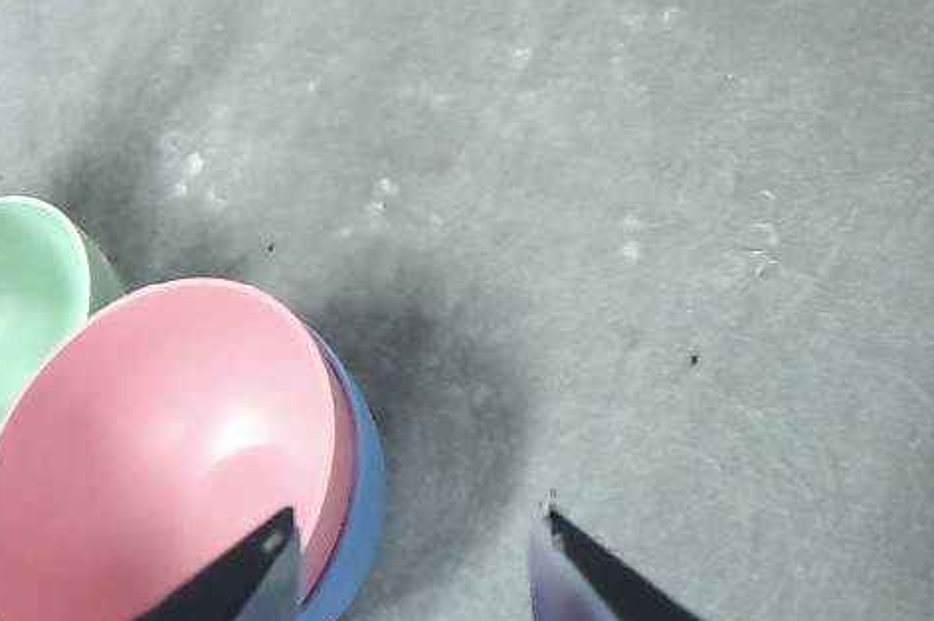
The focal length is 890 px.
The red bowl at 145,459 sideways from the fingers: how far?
left 4.6in

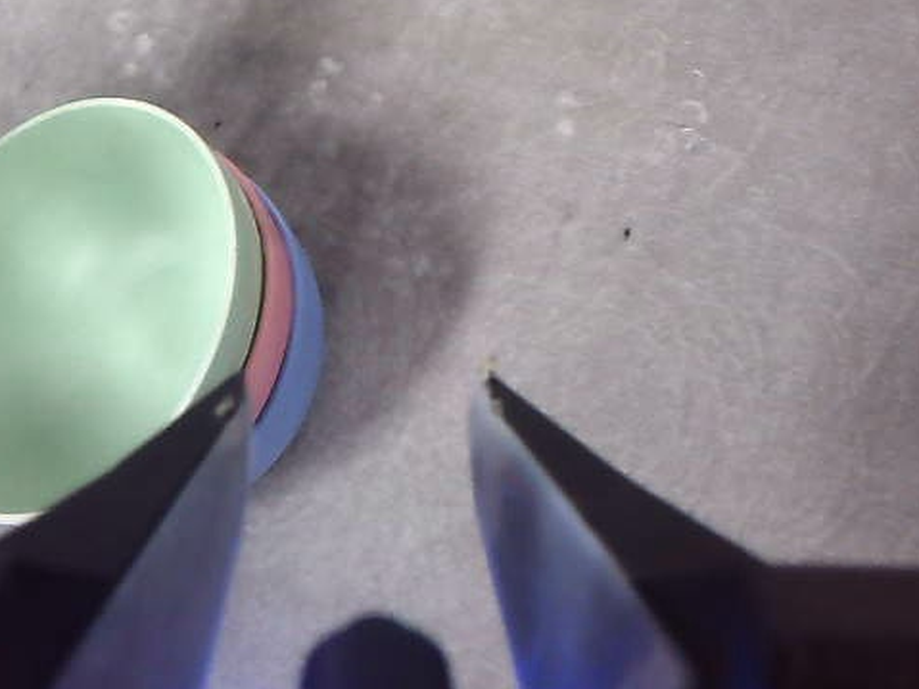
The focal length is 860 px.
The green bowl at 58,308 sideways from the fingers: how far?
left 5.0in

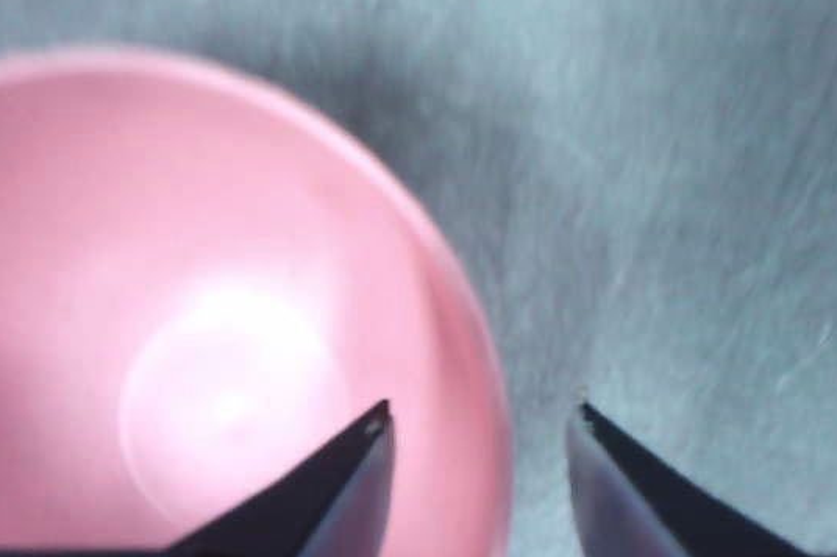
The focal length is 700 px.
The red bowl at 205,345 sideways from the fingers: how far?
left 3.1in

